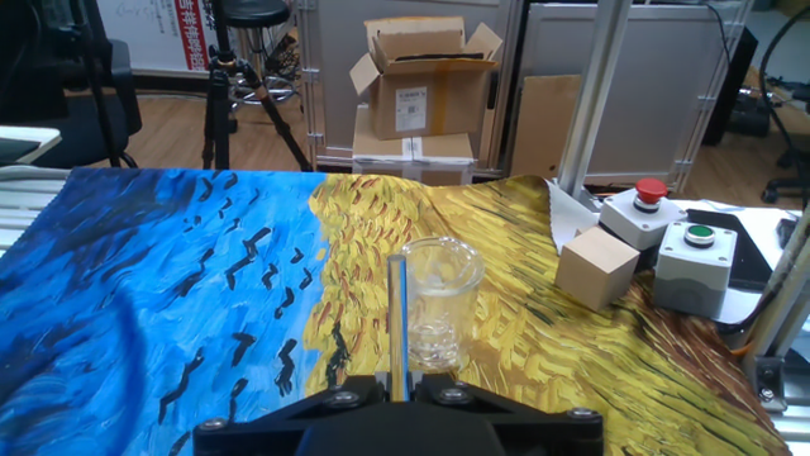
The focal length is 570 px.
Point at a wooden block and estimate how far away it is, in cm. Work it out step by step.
Position in the image: (598, 259)
Edges: (577, 299), (613, 237)
Apparent span = √((613 - 577)² + (299 - 237)²) = 72 px
Real span ≈ 7.9 cm
Depth = focal length · real span / apparent span = 570 · 7.9 / 72 = 62.5 cm
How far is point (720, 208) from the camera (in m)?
0.787
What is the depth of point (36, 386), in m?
0.523
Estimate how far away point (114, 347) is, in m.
0.562
